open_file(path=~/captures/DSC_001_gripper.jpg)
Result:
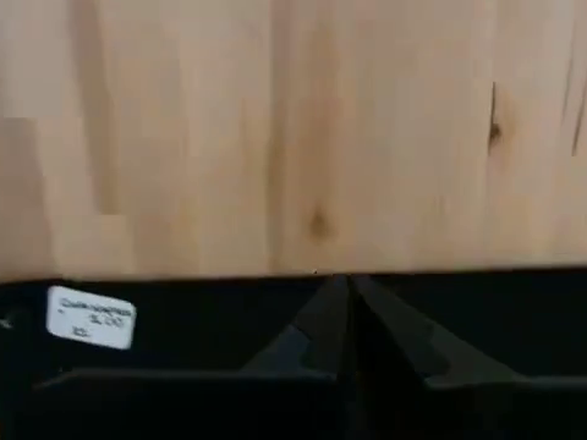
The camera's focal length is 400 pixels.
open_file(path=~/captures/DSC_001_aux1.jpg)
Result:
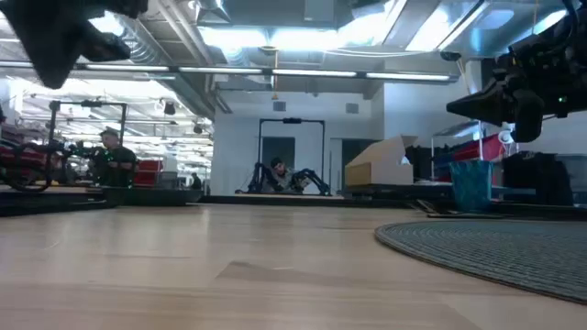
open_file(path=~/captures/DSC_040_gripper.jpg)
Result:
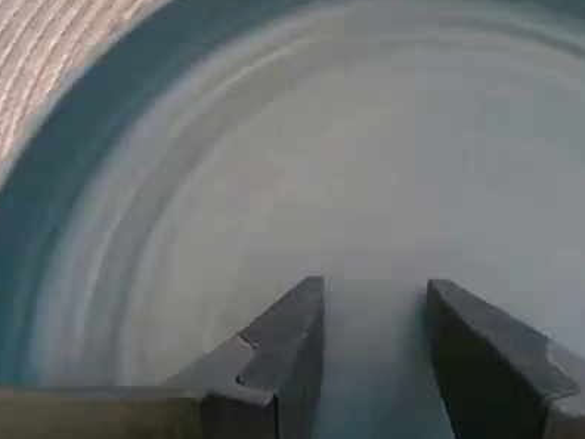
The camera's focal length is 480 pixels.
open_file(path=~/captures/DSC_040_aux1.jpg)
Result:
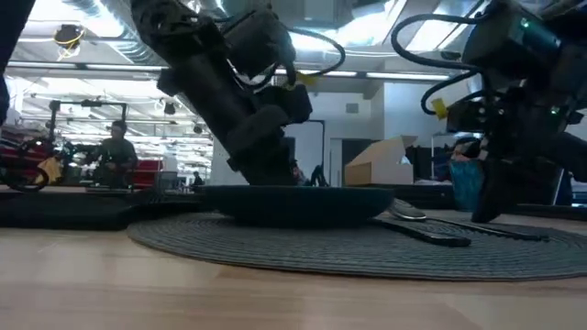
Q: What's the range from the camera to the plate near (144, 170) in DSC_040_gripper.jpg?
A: 12.2 cm.
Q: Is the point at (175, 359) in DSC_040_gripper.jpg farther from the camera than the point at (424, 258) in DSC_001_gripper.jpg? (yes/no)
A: No.
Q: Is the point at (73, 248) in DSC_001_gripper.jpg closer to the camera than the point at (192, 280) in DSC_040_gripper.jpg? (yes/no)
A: No.
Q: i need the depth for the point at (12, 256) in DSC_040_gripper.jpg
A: 11.2 cm.
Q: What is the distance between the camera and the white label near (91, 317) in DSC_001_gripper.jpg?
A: 25.2 cm.
